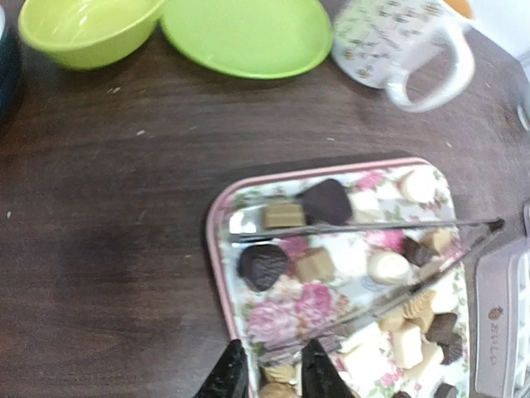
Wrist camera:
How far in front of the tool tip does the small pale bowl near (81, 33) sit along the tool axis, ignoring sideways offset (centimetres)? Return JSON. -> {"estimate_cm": 13.8}
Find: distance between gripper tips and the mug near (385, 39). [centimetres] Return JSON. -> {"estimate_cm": 21.9}
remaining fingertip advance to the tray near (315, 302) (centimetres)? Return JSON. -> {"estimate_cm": 7.9}
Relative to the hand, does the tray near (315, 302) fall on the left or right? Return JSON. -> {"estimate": "right"}
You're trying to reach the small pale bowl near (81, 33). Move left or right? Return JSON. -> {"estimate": "left"}
